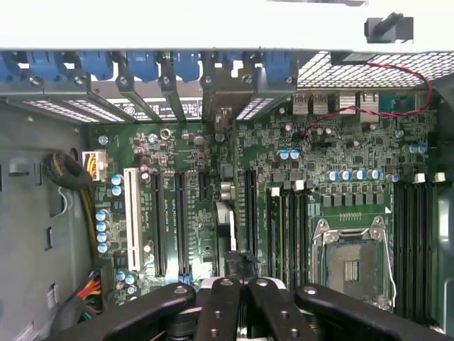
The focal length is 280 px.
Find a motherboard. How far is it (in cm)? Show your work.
Pixel: (191, 192)
Edge pixels: (95, 196), (427, 204)
Apparent size = √((427 - 95)² + (204 - 196)²) = 332 px
Physical size ≈ 30.7 cm
Depth = focal length · physical size / apparent size = 280 · 30.7 / 332 = 25.9 cm
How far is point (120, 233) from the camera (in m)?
0.24
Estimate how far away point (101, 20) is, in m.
0.09
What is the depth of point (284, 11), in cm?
9.8
